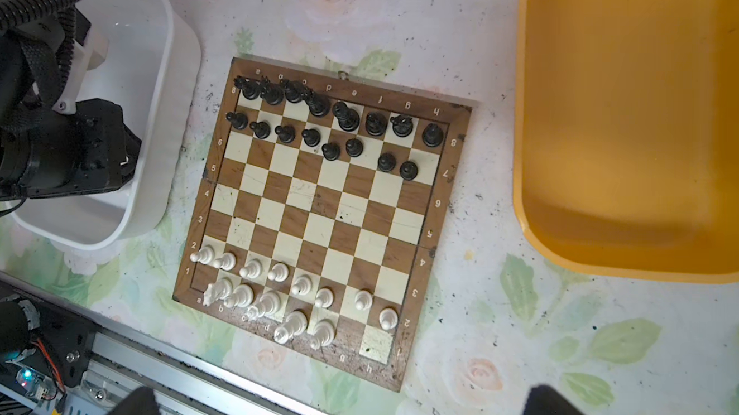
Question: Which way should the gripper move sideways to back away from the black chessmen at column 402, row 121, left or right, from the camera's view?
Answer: left

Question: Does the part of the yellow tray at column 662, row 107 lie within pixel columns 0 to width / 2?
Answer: no

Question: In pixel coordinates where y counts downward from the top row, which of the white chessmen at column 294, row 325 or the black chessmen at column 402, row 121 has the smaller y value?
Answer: the black chessmen

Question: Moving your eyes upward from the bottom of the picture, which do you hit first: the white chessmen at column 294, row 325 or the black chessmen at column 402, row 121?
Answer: the white chessmen

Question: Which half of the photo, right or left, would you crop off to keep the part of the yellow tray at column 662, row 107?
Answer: left

